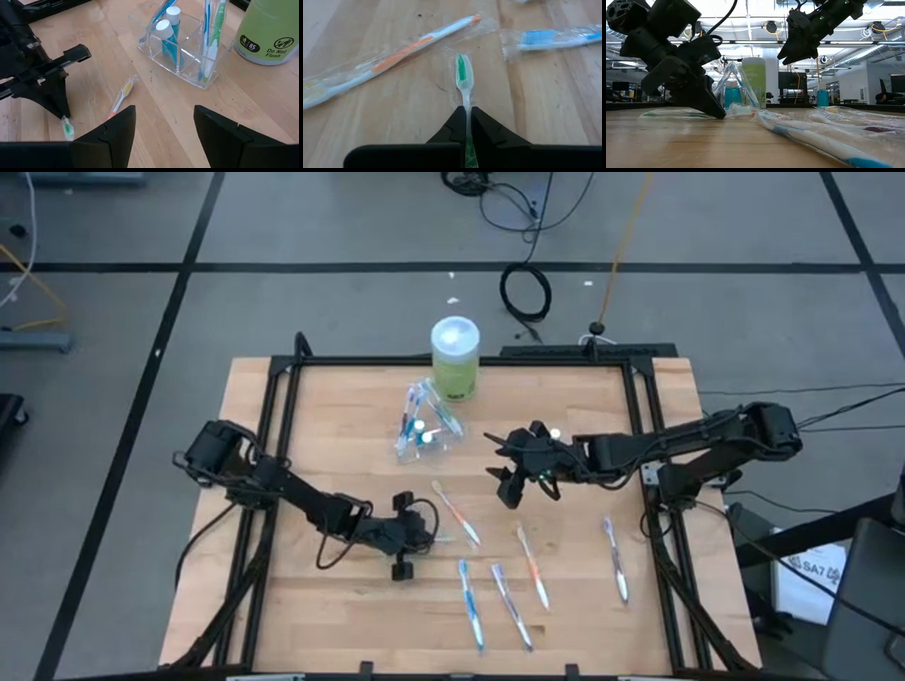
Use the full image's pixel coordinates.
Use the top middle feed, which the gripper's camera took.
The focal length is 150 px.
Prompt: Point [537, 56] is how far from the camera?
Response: 9.8 cm

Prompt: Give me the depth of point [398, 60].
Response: 10.8 cm

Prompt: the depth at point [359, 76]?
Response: 10.3 cm

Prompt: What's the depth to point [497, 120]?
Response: 8.5 cm

